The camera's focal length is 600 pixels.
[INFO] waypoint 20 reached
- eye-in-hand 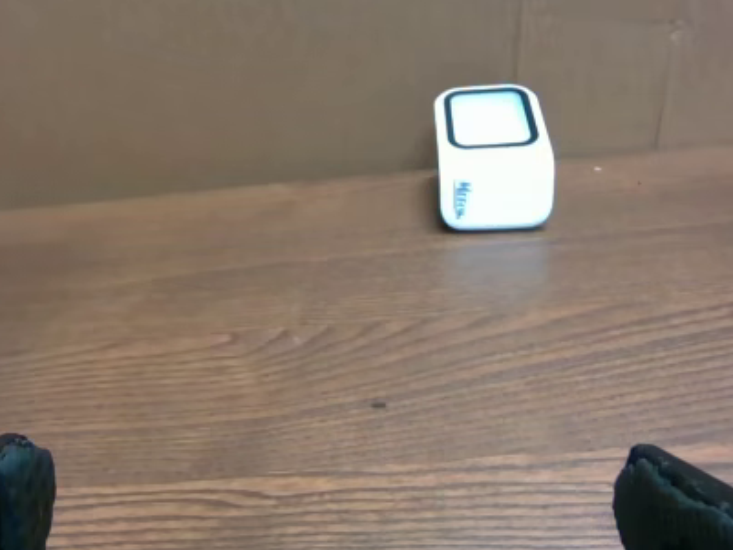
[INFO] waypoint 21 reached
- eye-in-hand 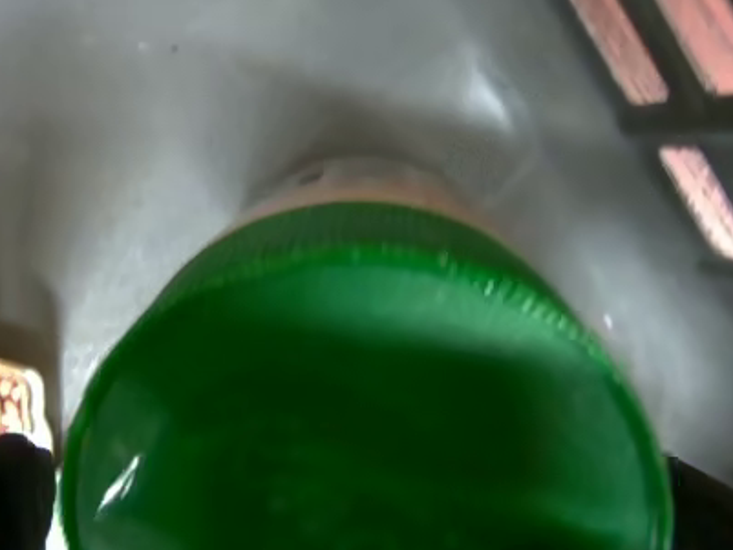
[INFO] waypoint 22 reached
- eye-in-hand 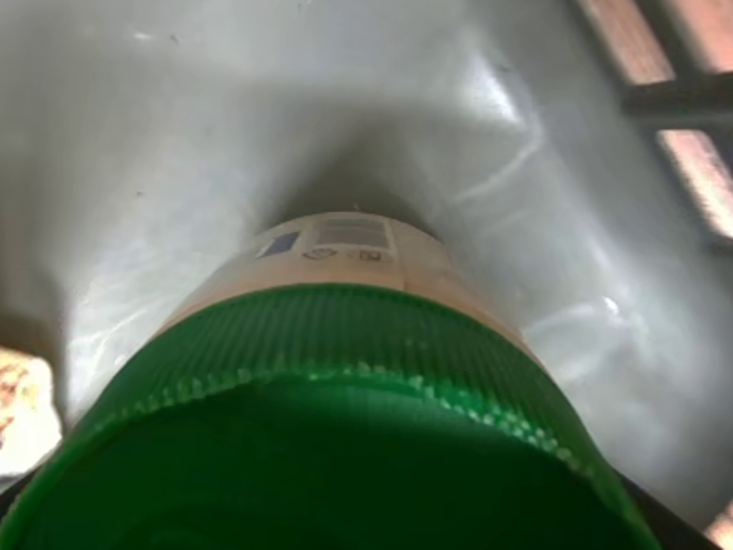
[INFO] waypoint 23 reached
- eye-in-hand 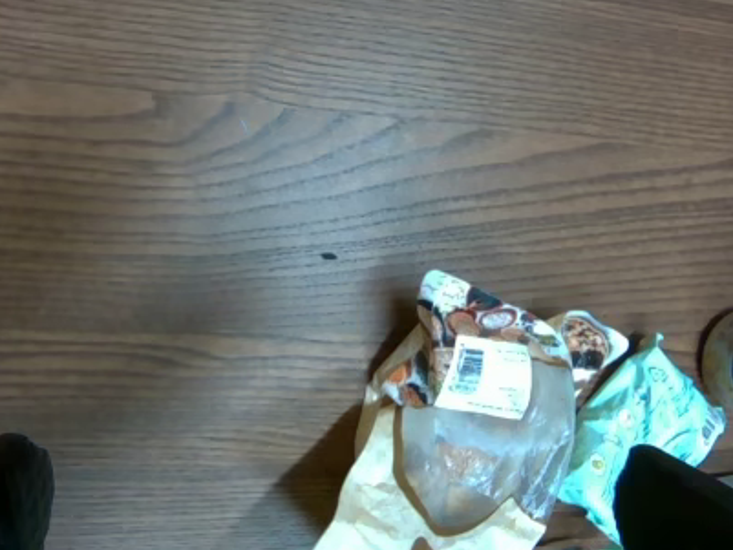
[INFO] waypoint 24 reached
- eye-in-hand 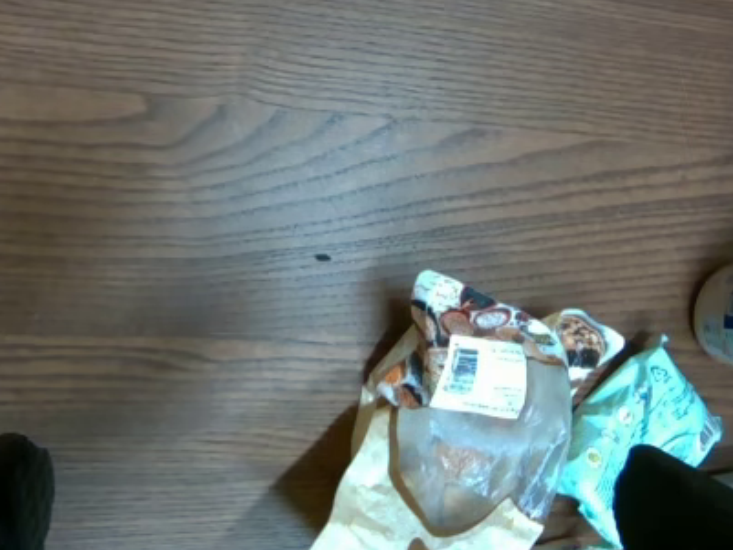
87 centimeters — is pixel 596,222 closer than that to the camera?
Yes
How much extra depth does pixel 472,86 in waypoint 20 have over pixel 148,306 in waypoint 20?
14.5 centimeters
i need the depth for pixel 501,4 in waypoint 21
12.3 centimeters
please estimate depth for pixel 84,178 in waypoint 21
13.7 centimeters
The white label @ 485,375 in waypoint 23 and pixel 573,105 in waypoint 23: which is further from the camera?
Pixel 573,105 in waypoint 23
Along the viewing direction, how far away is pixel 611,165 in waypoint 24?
36.9 centimeters
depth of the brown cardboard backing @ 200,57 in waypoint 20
57.0 centimeters
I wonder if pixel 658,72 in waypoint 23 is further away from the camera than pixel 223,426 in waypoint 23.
Yes
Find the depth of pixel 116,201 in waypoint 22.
14.0 centimeters
